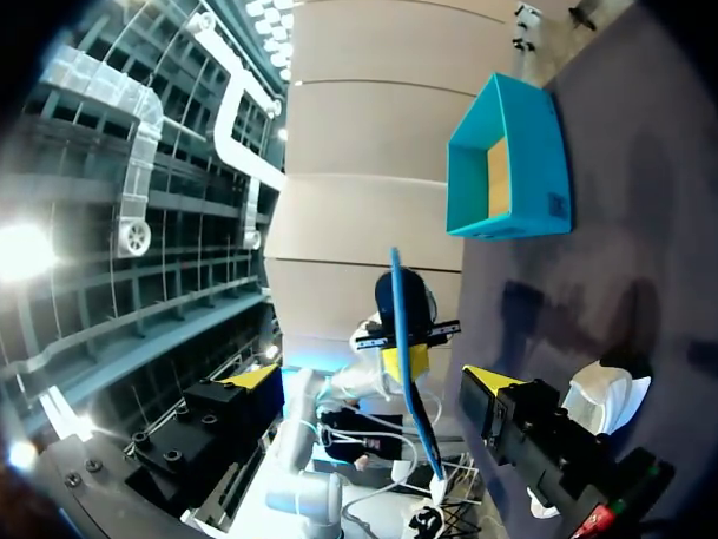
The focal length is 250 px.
Q1. What is the distance between the camera and the spot at (443, 196)? Use a full sentence.
A1. From where the picture was taken, the spot at (443, 196) is about 1.78 m away.

Q2. Need depth of the spot at (441, 290) from the camera. Use a full sentence.
A2. Measured from the camera, the spot at (441, 290) is 1.68 m away.

Q3. The spot at (250, 271) is how far from the camera? Use a full sentence.
A3. The spot at (250, 271) appears at a camera distance of 6.39 m.

Q4. Which is at a greater distance from the camera, the spot at (327, 257) or the spot at (570, 191)? Use a full sentence.
A4. Of the pair the spot at (327, 257) and the spot at (570, 191), the one farther out is the spot at (327, 257).

Q5. How far away from the viewer does the spot at (255, 261) sit? Use a full sentence.
A5. Looking through the camera, the spot at (255, 261) is about 6.34 m away.

Q6. From this vantage point, how far off is the spot at (270, 152)? Use a full sentence.
A6. The camera is separated from the spot at (270, 152) by 5.49 m.

